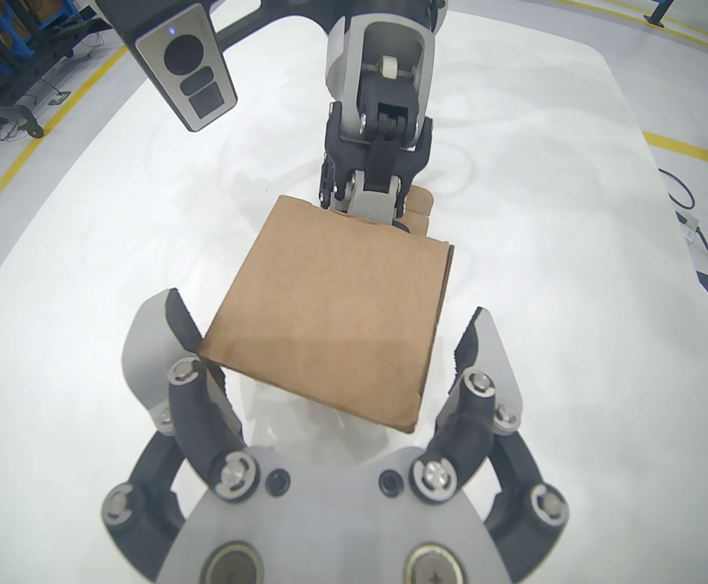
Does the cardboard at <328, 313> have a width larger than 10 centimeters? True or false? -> False
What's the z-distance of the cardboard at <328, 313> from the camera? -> Around 9.7 centimeters
